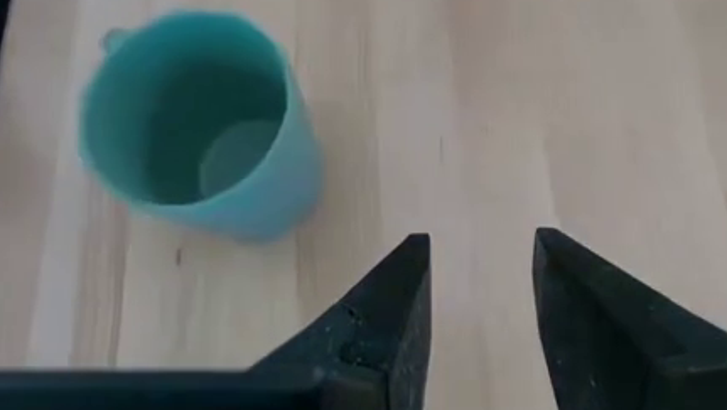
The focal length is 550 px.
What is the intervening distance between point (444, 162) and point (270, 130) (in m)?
0.101

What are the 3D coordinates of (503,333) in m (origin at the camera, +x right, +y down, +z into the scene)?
(0.072, 0.065, 0.276)

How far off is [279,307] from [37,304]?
0.434 feet

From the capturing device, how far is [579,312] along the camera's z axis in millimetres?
78

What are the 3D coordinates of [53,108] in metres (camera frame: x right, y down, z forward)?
(-0.187, -0.059, 0.351)

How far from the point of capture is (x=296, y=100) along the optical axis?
0.744ft

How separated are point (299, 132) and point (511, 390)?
6.37 inches

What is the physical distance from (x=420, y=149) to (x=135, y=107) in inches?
5.72

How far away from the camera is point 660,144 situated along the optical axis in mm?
289

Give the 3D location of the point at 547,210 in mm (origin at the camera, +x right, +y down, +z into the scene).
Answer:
(101, 3, 289)

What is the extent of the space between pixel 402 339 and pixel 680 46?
0.319 m

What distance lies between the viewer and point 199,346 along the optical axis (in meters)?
0.298

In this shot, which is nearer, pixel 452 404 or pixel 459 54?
pixel 452 404

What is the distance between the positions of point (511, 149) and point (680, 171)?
9.4 cm

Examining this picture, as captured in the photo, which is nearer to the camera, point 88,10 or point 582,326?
point 582,326

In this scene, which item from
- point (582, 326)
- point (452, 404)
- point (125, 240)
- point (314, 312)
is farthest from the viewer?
point (125, 240)

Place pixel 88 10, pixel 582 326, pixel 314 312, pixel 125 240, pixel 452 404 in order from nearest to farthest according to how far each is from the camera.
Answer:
pixel 582 326 → pixel 452 404 → pixel 314 312 → pixel 125 240 → pixel 88 10

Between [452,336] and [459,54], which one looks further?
[459,54]

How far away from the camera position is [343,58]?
0.332 metres

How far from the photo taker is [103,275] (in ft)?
1.039

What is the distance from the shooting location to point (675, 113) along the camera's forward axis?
11.50 inches

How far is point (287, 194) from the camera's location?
25.7 cm

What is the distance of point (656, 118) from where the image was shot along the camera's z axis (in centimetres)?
29.3
